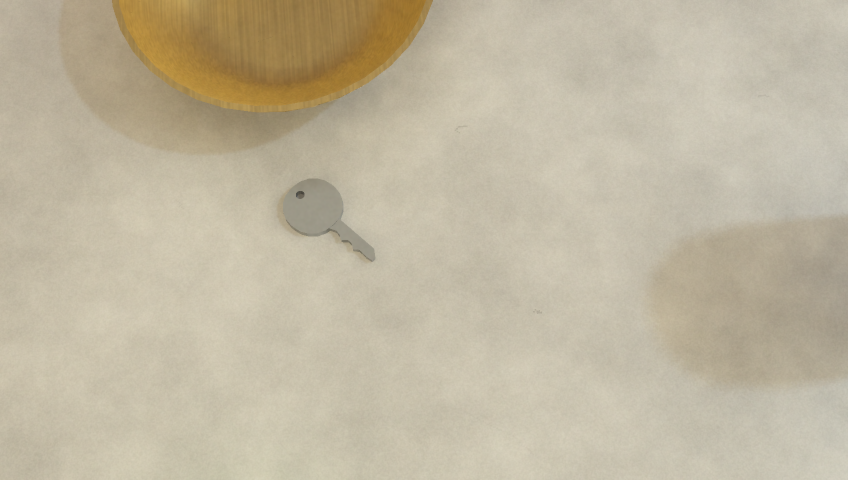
(1) Estimate the camera's range to the point at column 210, row 69. Answer in a sentence.
Solution: The point at column 210, row 69 sits 19.0 inches from the camera.
(2) Camera distance of the key located at column 321, row 214? Answer in a sentence.
Solution: In camera coordinates, the key located at column 321, row 214 has a depth of 18.1 inches.
(3) Quick one: depth of the point at column 341, row 88? Answer in a sentence.
Solution: The point at column 341, row 88 has a depth from the camera of 18.1 inches.
(4) How far into the scene is the point at column 166, row 400, counting from the camera? Answer in a sentence.
Solution: The estimated depth of the point at column 166, row 400 from the camera is 17.1 inches.
(5) Guess how far the point at column 198, row 27 is from the lens. Answer in a sentence.
Solution: The point at column 198, row 27 has a depth from the camera of 19.5 inches.
(6) Looking at this photo, what's the depth of the point at column 603, row 311? Answer in a sentence.
Solution: Looking through the camera, the point at column 603, row 311 is about 17.6 inches away.
(7) Estimate how far from the lens the point at column 178, row 26 is. Answer in a sentence.
Solution: The camera depth at the point at column 178, row 26 is 19.2 inches.
